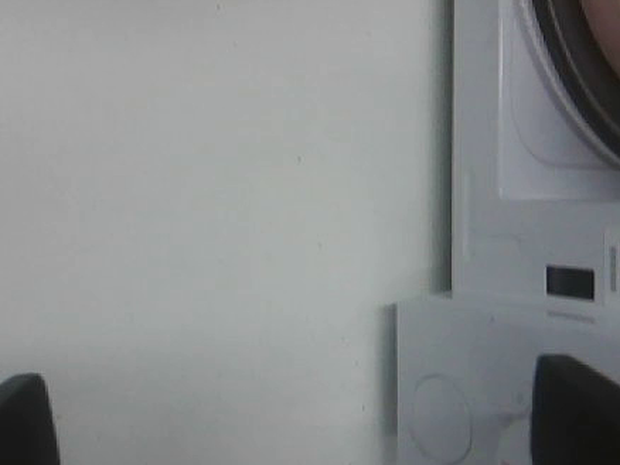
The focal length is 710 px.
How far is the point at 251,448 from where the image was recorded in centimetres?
30.4

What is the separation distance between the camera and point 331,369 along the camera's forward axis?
0.324 meters

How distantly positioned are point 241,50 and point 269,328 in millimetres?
118

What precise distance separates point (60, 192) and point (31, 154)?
16 millimetres

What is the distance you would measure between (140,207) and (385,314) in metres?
0.131

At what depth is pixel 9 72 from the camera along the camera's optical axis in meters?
0.242

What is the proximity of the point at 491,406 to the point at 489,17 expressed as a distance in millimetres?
168

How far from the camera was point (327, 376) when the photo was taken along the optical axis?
324 millimetres

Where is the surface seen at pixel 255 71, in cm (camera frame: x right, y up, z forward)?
(-2.3, 6.7, 29.2)

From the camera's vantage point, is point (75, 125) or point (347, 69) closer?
point (75, 125)

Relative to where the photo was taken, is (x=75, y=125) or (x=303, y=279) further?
(x=303, y=279)

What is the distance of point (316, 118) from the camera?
310 millimetres

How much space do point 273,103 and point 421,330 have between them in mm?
115

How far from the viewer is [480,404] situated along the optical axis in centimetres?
27.4

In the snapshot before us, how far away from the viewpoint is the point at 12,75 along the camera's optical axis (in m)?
0.242

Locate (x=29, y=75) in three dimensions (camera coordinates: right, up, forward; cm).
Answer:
(-9.8, 5.5, 24.5)

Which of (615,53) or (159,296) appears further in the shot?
(615,53)

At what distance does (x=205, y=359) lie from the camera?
0.289 metres

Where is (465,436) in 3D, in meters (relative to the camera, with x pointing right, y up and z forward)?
(0.060, -0.080, 0.280)

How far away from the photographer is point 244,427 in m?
0.301

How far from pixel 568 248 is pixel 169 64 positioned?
0.556 ft
